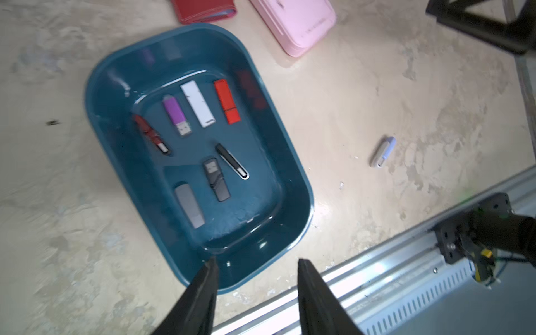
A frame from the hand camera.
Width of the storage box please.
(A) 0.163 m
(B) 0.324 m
(A)

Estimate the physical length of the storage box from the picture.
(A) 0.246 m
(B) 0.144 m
(A)

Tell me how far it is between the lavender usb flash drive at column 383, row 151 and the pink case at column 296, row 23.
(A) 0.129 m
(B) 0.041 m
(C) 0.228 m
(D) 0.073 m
(C)

